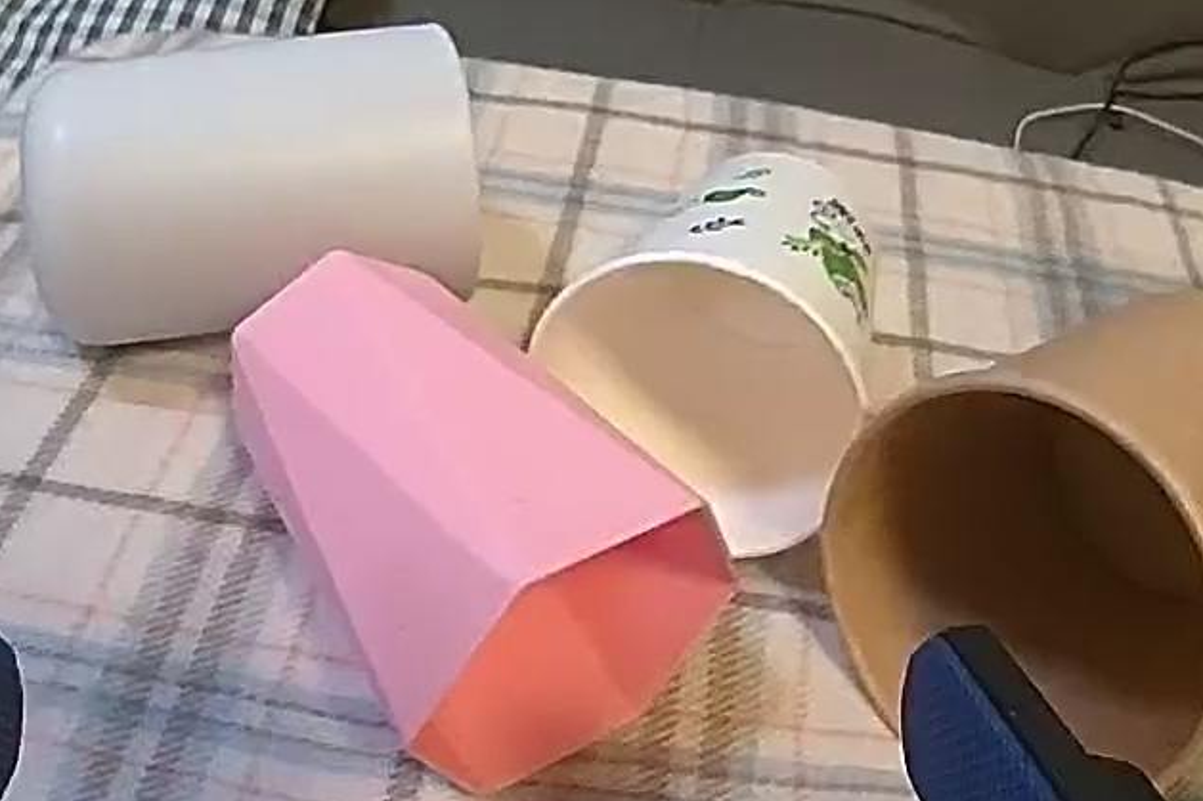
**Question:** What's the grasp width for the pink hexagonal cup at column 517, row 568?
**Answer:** Roughly 2.2 inches.

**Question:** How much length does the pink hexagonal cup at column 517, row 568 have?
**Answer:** Roughly 4.2 inches.

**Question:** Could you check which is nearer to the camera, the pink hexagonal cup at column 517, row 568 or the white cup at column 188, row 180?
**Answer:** The pink hexagonal cup.

